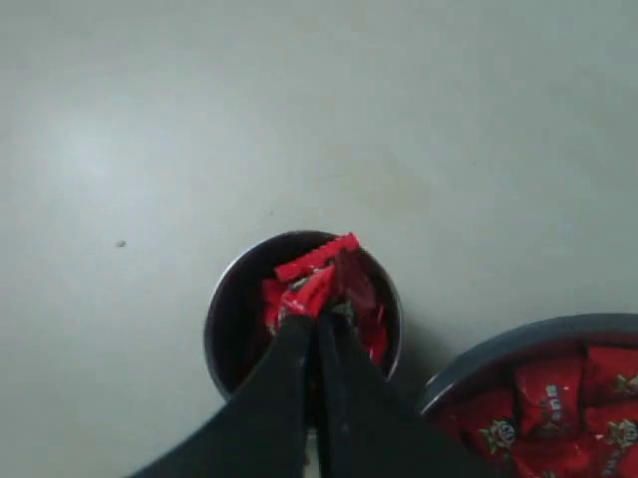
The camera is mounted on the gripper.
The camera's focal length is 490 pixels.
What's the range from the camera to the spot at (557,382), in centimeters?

roughly 20.2cm

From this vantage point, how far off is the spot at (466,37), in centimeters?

roughly 28.7cm

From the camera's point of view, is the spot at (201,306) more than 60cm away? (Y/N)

N

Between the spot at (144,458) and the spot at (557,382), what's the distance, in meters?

roughly 0.181m

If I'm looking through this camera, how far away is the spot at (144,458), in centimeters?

roughly 22.3cm

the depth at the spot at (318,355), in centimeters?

roughly 9.9cm

